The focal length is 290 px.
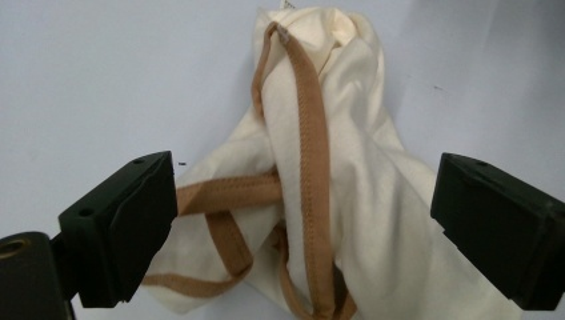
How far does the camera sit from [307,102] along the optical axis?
11.7cm

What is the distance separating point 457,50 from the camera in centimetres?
18.8

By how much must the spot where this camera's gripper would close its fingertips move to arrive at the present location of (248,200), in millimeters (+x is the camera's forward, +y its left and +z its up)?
(0, 23, -8)

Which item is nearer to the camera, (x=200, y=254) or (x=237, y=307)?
(x=200, y=254)

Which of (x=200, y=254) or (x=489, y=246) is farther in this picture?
(x=200, y=254)

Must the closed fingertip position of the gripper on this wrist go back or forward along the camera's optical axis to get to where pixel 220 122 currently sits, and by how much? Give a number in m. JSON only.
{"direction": "forward", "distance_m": 0.077}

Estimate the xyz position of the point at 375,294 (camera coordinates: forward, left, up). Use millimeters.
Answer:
(104, -33, -48)

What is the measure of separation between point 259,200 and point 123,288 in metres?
0.058

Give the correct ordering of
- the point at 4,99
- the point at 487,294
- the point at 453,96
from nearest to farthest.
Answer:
the point at 487,294
the point at 453,96
the point at 4,99

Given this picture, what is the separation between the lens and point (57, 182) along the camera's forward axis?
0.625 ft

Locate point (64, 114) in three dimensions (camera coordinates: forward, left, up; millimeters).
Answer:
(208, 158, 34)

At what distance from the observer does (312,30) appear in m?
0.152

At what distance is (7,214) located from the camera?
187 millimetres

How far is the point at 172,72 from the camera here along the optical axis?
0.209m

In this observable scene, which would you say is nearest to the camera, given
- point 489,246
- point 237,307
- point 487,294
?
point 489,246

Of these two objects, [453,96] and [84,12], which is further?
[84,12]

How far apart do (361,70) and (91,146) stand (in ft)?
0.597

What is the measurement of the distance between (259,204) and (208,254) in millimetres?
28

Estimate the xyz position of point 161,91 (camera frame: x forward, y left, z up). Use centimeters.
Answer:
(20.5, 8.6, 4.9)

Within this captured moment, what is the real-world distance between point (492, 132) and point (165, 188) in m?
0.179

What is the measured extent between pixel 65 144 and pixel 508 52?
0.301 m

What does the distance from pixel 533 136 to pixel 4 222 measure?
1.077ft

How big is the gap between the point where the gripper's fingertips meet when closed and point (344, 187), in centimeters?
1.5

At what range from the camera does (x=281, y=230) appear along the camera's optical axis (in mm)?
144

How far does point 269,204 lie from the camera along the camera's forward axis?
121 mm

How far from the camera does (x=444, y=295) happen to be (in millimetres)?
111

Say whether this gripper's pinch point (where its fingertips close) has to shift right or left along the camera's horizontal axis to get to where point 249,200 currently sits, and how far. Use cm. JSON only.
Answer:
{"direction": "left", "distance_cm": 2.3}
